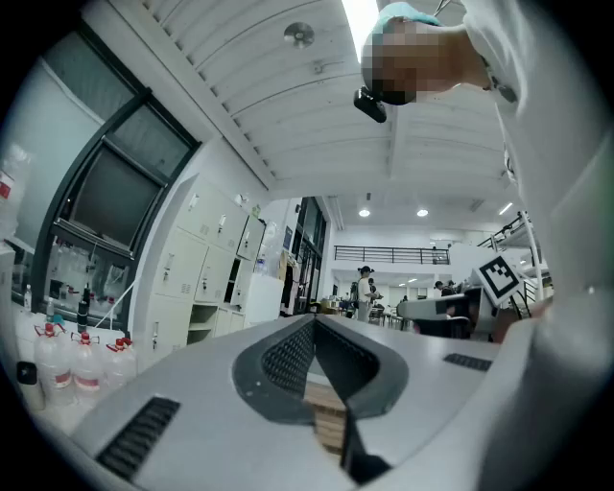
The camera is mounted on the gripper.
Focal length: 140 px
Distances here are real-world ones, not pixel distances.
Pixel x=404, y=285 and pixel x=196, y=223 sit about 7.84 m from each other.
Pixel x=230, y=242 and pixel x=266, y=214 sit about 1.25 m from each other.
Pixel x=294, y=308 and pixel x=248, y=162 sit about 2.54 m from each other.
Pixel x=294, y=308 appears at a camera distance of 2.59 m.
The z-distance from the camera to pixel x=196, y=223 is 0.88 m.
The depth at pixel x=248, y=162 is 1.79 m.
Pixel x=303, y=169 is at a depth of 2.08 m.
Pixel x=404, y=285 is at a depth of 6.16 m.
